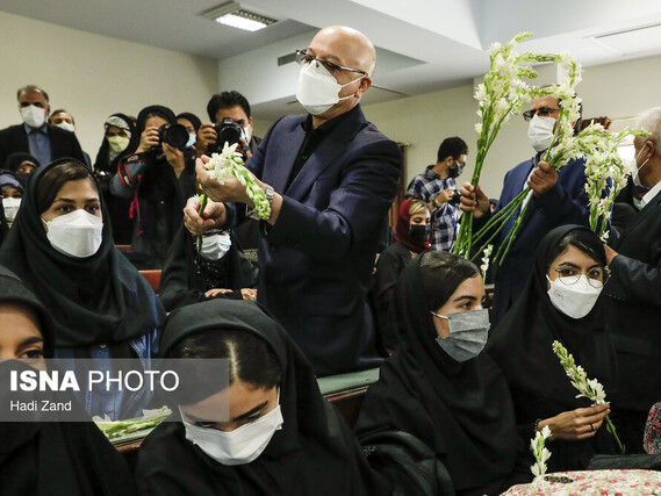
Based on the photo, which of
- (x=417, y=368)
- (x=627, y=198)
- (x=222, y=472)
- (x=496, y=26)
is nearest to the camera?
(x=222, y=472)

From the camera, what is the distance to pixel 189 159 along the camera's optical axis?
3.23 meters

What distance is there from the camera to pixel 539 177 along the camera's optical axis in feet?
6.45

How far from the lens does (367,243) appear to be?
184cm

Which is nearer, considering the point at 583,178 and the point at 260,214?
the point at 260,214

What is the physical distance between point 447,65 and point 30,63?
472cm

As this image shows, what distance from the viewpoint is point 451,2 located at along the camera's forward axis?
626 centimetres

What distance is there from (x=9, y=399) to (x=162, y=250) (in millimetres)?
2387

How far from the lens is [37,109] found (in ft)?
17.4

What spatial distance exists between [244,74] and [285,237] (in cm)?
779

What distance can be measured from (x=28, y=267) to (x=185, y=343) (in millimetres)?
807

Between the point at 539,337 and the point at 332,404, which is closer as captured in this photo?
the point at 332,404

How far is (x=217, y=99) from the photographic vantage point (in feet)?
11.1

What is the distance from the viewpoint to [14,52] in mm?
7157

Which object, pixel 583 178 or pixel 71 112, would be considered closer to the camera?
pixel 583 178

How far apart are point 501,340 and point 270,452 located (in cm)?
96

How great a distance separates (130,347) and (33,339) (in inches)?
29.7

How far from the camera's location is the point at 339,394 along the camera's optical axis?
1681mm

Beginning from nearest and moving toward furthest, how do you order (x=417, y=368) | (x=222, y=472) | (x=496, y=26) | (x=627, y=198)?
(x=222, y=472) → (x=417, y=368) → (x=627, y=198) → (x=496, y=26)

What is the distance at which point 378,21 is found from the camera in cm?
581

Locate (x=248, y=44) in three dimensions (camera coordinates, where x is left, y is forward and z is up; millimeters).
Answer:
(1077, 8559, 2657)

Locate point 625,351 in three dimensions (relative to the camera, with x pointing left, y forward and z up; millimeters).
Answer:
(-1009, 2218, -354)

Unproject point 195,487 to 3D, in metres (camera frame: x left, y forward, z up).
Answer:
(0.24, 1.16, -0.42)
